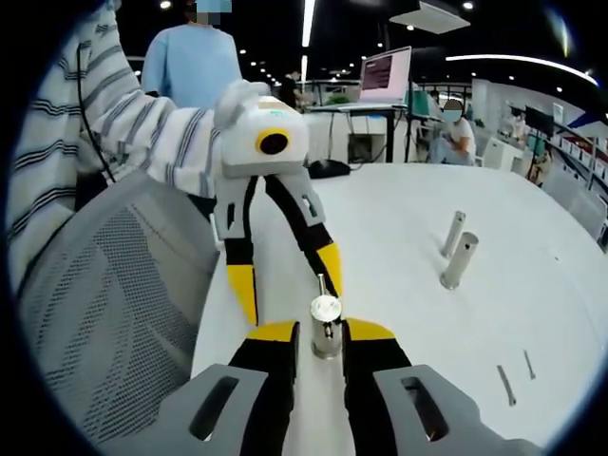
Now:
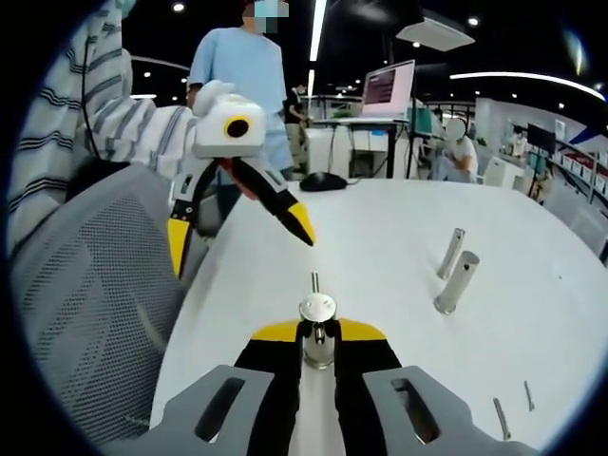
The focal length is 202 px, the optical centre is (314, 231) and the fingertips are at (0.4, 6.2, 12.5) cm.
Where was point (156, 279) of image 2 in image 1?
[174, 280]
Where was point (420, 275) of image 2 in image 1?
[424, 255]
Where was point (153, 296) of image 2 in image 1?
[174, 298]
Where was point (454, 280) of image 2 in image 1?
[457, 258]
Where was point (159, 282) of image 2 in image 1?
[177, 282]
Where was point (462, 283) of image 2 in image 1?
[464, 261]
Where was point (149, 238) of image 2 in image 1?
[164, 242]
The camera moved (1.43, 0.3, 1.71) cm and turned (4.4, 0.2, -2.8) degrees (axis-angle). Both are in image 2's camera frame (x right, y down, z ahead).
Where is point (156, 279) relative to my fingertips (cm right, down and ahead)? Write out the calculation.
In image 1: (174, 280)
Lens distortion: too large to triangulate
Depth by eye ≈ 16.4 cm
Right of the camera ≈ -17.2 cm
Down from the camera ≈ 5.3 cm
Offset = (right, down, depth) - fingertips = (-17.2, 5.3, 16.4) - (0.4, 6.2, 12.5) = (-17.6, -0.9, 3.9) cm
Between the fingers? no
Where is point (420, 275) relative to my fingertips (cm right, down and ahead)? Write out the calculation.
In image 1: (424, 255)
Lens distortion: too large to triangulate
Depth by eye ≈ 20.8 cm
Right of the camera ≈ 12.3 cm
Down from the camera ≈ 5.2 cm
Offset = (right, down, depth) - fingertips = (12.3, 5.2, 20.8) - (0.4, 6.2, 12.5) = (11.9, -1.0, 8.3) cm
Between the fingers? no
